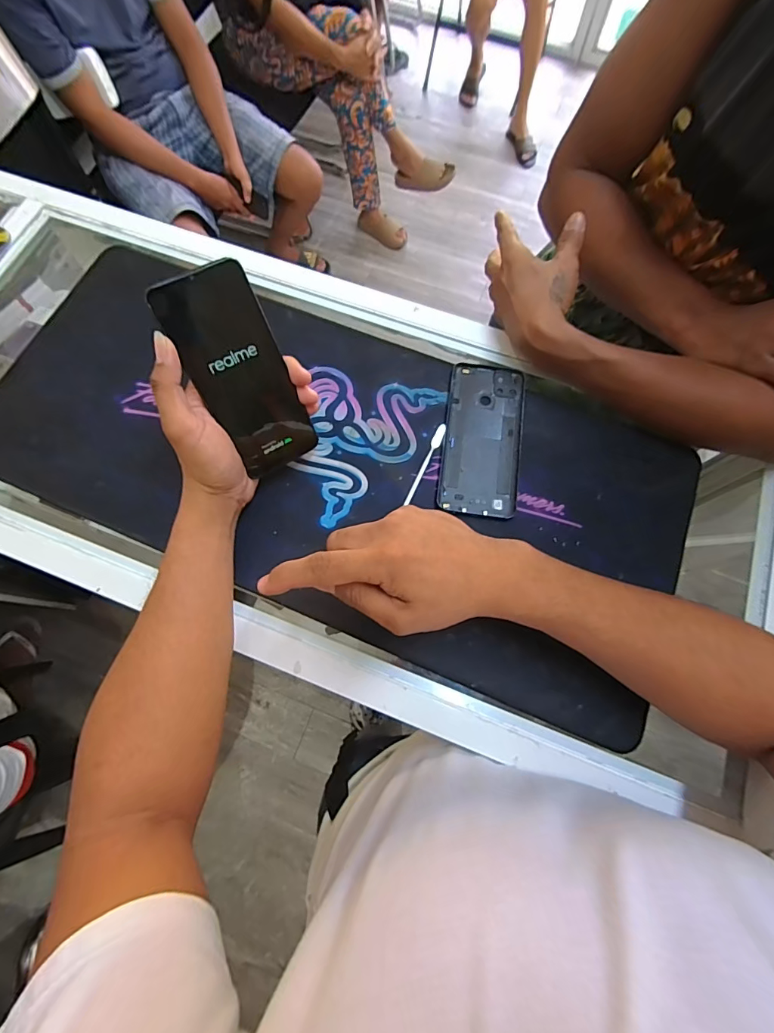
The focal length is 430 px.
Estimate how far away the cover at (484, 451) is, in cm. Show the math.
Edge pixels: (488, 366), (474, 517)
Actual size: about 15.0 cm
Size in the image = sqrt((488 - 474)^2 + (517 - 366)^2) = 152 px
Depth = focal length * actual size / size in the image = 430 * 15.0 / 152 = 42.4 cm
